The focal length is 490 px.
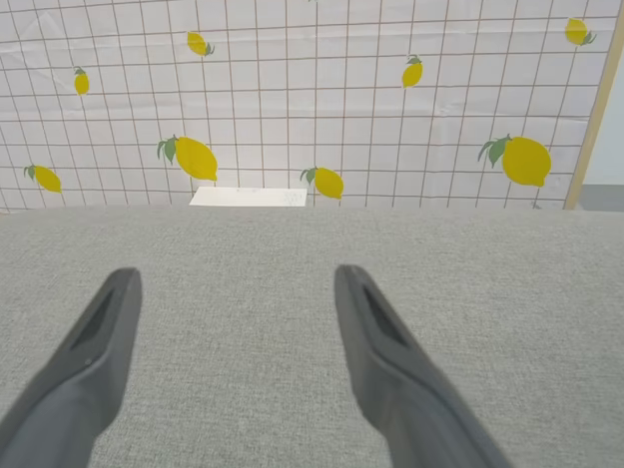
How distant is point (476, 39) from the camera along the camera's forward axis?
2.729ft

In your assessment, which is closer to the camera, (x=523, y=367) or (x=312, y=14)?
(x=523, y=367)

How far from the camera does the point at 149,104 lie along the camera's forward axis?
2.920 ft

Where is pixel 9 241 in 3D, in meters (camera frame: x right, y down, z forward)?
(-0.268, 0.006, 0.391)

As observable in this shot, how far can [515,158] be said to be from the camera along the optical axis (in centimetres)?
93.1

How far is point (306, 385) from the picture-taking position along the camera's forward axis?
0.825ft

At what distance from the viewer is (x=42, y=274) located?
0.338 metres

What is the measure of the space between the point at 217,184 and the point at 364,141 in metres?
0.296

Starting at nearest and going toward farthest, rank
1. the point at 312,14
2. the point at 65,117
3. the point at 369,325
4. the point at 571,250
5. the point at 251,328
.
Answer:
the point at 369,325 → the point at 251,328 → the point at 571,250 → the point at 312,14 → the point at 65,117

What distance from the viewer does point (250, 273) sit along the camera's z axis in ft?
1.102

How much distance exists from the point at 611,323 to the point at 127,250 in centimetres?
31.9

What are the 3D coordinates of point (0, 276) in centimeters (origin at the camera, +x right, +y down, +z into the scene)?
(-24.1, 3.3, 33.8)

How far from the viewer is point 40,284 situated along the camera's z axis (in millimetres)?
329

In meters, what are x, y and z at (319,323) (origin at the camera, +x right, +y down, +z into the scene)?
(0.004, 0.053, 0.292)

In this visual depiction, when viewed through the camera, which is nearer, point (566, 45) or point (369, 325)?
point (369, 325)

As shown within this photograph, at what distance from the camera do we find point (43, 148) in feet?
3.090

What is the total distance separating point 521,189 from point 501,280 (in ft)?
2.234

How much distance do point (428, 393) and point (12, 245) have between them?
1.361 ft

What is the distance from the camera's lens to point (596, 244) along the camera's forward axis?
0.386 meters

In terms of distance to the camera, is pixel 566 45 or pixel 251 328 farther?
pixel 566 45

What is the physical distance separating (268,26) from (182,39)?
15.1 centimetres

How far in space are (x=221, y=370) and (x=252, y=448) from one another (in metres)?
0.051

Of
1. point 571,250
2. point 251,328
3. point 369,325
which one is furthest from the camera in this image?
point 571,250
